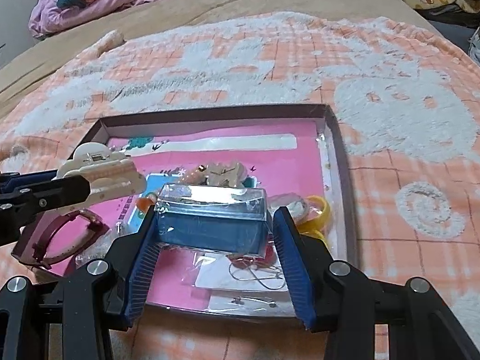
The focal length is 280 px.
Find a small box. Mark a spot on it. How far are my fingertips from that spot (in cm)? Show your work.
Where the fingertips would meet: pixel (220, 221), depth ≈ 12.9 cm
Small box: pixel (214, 216), depth ≈ 10.0 cm
Forward = object depth − fingertip depth = 10.0 − 12.9 = -2.9 cm
Right of the fingertips ≈ -0.3 cm
Down from the fingertips ≈ -1.0 cm
Total distance = √(forward² + right² + down²) = √((-2.9)² + (-0.3)² + (-1.0)²) = 3.1 cm
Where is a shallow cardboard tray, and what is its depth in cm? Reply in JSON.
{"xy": [336, 136], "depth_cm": 26.5}
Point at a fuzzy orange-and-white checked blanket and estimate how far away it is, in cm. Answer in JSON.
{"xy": [428, 126], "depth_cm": 28.2}
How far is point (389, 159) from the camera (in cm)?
26.1
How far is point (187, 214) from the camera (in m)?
0.10
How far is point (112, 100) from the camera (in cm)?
47.5
